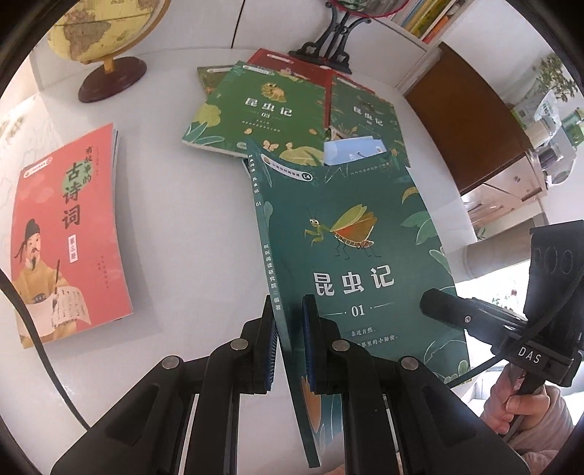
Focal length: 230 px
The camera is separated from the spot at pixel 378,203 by 17.5cm.
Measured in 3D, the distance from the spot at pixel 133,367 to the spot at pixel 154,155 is 22.5cm.
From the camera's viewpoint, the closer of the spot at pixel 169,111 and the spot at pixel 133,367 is the spot at pixel 133,367.
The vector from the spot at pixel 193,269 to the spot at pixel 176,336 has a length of 6.4cm.
